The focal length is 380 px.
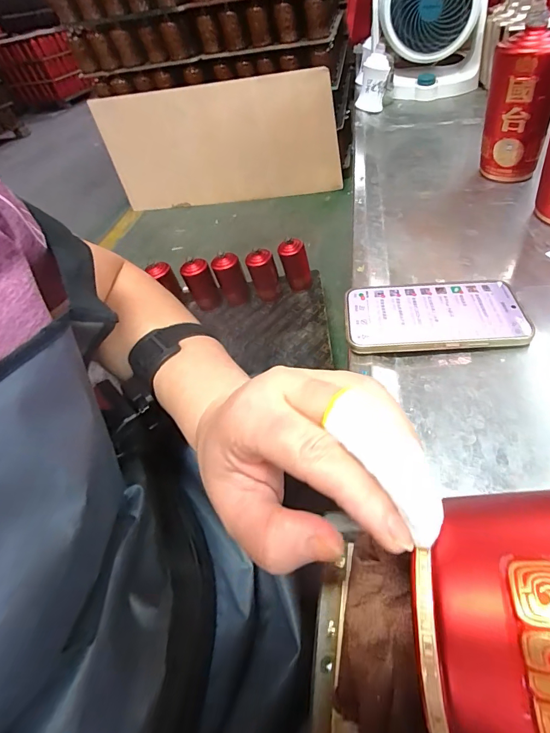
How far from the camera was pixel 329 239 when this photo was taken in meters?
1.606

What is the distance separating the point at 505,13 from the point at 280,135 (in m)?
1.205

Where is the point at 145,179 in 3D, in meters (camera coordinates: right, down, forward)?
(-0.656, -0.982, 1.910)

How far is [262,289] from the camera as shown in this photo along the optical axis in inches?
46.23

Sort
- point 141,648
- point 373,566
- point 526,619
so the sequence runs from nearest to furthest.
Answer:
1. point 526,619
2. point 373,566
3. point 141,648

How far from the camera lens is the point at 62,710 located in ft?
0.697

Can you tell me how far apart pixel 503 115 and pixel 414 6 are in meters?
0.442

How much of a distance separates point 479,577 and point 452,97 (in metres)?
0.899

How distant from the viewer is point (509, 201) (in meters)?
0.419

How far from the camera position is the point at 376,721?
0.175 m

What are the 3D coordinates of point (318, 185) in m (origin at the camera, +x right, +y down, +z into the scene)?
(0.214, -0.907, 1.706)

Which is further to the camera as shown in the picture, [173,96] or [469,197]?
[173,96]

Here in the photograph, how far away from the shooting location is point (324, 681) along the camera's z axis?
8.05 inches

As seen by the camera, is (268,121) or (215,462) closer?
(215,462)

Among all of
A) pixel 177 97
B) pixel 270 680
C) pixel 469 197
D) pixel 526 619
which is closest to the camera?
pixel 526 619

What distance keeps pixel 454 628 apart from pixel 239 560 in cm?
21.6

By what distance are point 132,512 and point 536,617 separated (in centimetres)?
21.8

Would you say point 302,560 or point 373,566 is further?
point 373,566

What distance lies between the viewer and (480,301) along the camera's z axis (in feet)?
1.021

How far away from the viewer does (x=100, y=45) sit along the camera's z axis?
4.799ft

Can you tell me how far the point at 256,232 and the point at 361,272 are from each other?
148.4 cm

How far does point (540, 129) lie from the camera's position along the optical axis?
366 mm

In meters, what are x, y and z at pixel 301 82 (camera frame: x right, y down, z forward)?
(0.104, -1.220, 1.388)
